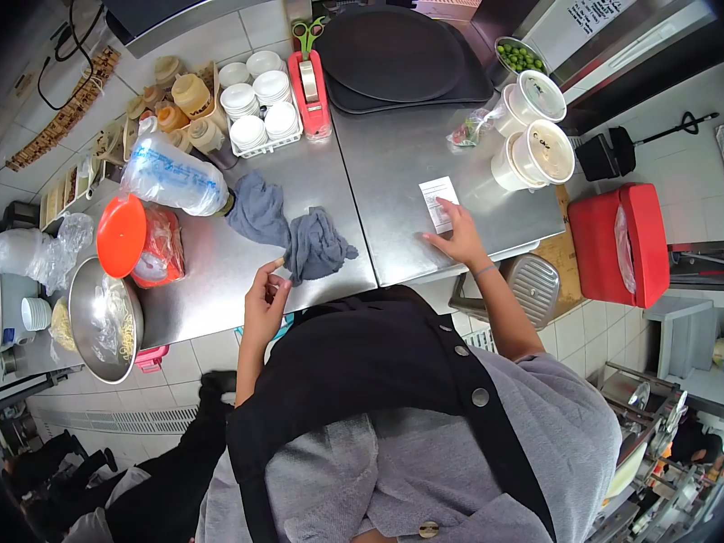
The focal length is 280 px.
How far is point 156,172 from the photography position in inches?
11.23

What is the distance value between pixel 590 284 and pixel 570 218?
46.3 centimetres

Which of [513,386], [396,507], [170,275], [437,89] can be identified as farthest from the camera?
[437,89]

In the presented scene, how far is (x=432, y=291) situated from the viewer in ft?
4.714

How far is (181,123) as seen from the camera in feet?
1.372

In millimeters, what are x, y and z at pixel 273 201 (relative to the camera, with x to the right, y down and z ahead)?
(-182, -144, 541)

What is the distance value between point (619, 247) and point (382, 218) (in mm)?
1404

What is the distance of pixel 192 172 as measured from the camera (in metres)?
0.354

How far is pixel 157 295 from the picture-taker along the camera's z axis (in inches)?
21.69

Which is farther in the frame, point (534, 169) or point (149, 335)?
point (149, 335)

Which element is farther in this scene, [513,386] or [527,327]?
[527,327]

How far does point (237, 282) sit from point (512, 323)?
0.534 meters

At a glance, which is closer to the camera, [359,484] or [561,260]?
[359,484]

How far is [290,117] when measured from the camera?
0.496 m

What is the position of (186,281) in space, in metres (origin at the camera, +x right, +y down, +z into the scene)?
(-0.406, 0.024, 0.552)

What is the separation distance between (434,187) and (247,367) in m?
0.520

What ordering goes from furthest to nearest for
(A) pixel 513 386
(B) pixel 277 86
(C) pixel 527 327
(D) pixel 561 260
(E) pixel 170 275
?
1. (D) pixel 561 260
2. (E) pixel 170 275
3. (B) pixel 277 86
4. (C) pixel 527 327
5. (A) pixel 513 386

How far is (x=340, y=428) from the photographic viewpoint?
182 mm

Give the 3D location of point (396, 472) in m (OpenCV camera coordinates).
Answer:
(0.021, 0.130, 0.145)

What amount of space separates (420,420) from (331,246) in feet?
1.302

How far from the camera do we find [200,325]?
21.68 inches

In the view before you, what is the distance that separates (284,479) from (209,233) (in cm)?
53.3

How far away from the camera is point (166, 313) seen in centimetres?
55.1
